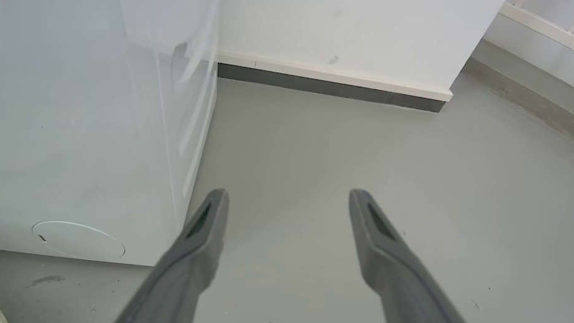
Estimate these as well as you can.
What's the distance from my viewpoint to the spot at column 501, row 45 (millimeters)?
1331

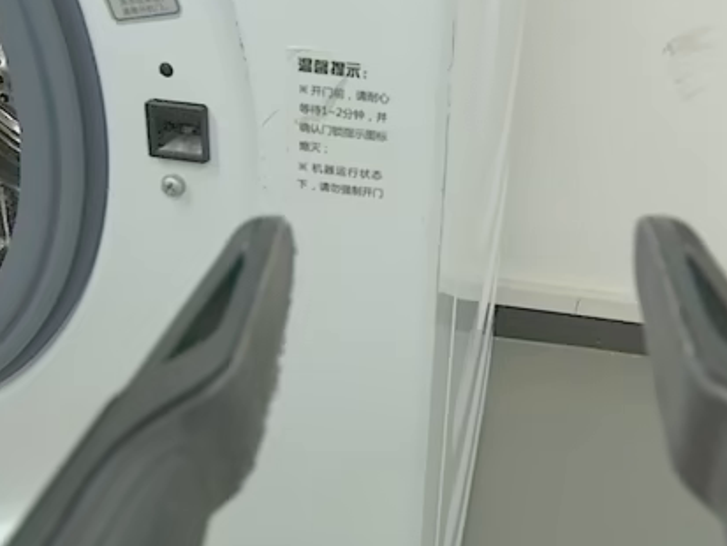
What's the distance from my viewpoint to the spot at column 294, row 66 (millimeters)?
269

